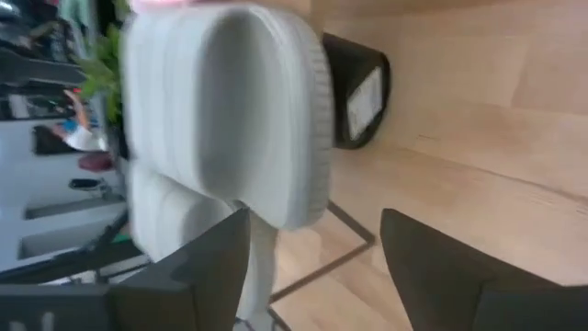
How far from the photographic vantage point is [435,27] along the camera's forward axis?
230 mm

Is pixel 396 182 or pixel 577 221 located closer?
pixel 577 221

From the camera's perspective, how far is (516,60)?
0.635 feet

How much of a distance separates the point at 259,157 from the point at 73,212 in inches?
252.96

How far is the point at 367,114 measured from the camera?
9.86 inches

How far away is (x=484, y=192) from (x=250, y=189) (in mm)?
178

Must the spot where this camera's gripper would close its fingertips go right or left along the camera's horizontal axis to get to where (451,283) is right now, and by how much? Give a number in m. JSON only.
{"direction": "right", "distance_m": 0.026}

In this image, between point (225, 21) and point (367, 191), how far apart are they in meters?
0.229

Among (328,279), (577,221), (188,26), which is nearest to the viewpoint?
(188,26)

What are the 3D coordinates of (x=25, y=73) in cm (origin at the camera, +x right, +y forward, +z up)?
(-53.0, 58.6, 18.8)

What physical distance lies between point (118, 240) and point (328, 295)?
1.638ft

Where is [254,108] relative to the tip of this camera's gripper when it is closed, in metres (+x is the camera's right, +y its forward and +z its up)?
(-0.029, 0.036, 0.047)

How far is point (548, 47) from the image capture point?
180mm

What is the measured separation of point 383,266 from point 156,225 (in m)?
0.225

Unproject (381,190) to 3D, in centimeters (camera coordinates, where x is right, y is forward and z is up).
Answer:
(9.0, 29.7, -2.3)

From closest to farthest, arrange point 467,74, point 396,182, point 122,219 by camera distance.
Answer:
1. point 467,74
2. point 396,182
3. point 122,219

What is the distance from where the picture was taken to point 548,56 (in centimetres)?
18.1

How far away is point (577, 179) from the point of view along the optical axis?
0.588ft

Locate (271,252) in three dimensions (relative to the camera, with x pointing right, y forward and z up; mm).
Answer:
(-13, 188, -54)

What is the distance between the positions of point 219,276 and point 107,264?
0.712m

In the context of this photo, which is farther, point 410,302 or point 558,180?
point 558,180

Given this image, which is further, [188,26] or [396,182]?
[396,182]

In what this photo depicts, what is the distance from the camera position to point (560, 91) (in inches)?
7.05

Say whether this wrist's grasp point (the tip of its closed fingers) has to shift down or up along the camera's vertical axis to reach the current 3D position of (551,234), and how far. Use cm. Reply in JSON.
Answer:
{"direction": "down", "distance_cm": 2.6}

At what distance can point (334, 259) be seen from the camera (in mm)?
370

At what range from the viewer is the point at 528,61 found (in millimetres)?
189

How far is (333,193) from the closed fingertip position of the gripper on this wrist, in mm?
246
